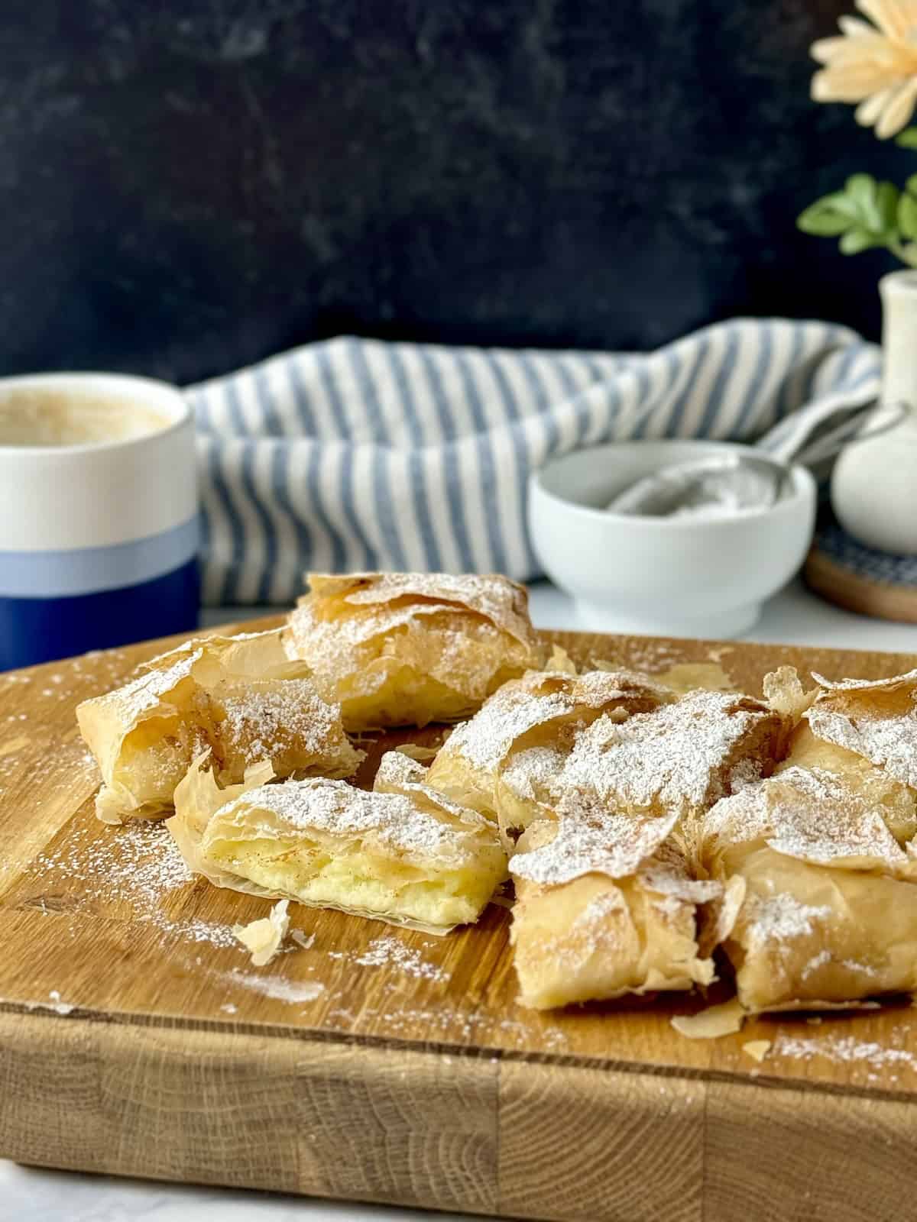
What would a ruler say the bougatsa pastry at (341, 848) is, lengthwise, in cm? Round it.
~10 cm
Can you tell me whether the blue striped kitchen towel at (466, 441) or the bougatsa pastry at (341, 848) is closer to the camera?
the bougatsa pastry
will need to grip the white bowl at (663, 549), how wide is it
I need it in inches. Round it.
~4 in
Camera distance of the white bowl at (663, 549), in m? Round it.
~0.97 m
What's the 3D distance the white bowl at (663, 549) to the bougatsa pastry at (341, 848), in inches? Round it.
~12 in
